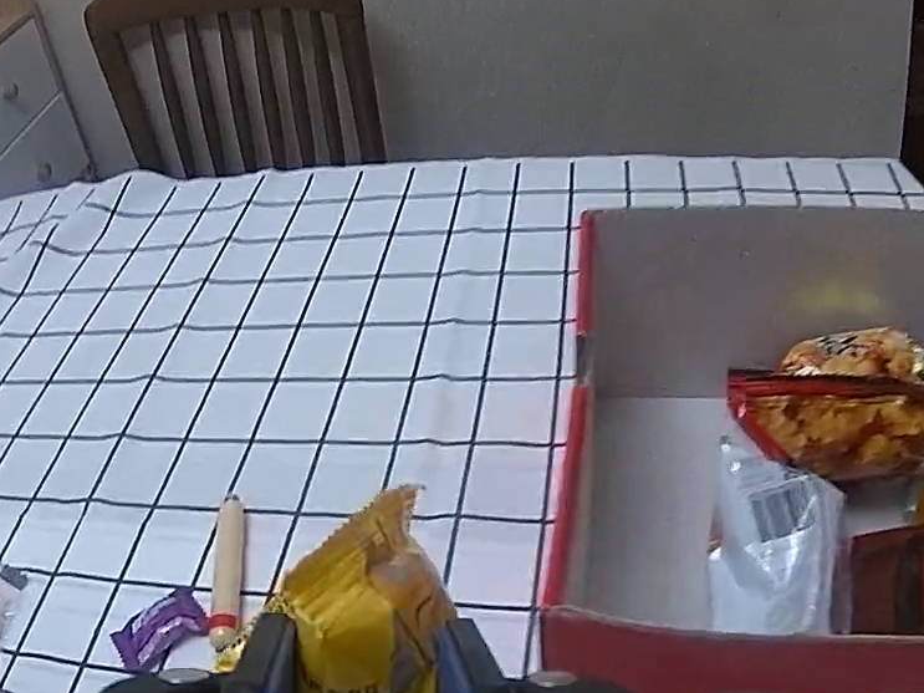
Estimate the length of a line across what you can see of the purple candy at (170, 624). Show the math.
Actual size ≈ 4.3 cm
Endpoints: (120, 660), (199, 605)
Size in pixels = √((199 − 120)² + (660 − 605)²) = 96 px
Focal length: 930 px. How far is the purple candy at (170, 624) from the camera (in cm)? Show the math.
Depth = focal length × actual size / size in pixels = 930 × 4.3 / 96 = 41.7 cm
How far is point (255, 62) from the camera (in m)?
1.252
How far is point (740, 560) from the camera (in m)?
0.342
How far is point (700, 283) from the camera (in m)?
0.391
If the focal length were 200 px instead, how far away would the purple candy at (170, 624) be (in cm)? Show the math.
Depth = focal length × actual size / size in pixels = 200 × 4.3 / 96 = 9.0 cm
